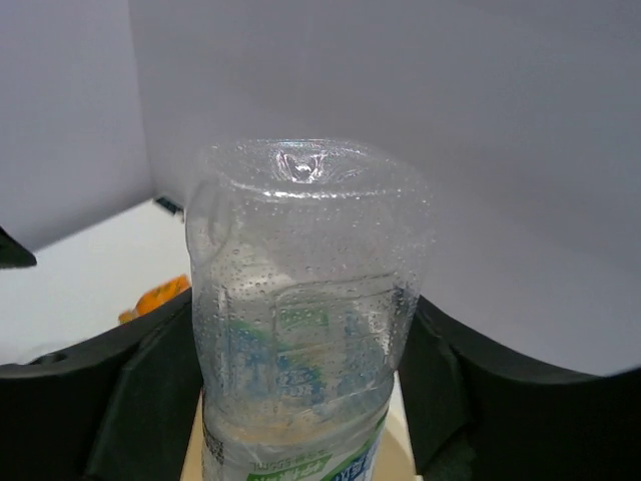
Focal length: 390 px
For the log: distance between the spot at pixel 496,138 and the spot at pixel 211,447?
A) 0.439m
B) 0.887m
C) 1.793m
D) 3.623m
A)
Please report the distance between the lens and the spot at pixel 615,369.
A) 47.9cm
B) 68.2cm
A)
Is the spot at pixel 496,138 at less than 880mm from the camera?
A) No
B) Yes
B)
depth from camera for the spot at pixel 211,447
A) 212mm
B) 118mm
B)
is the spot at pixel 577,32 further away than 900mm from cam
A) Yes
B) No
B)
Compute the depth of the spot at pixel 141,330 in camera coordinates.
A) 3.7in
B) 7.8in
A)
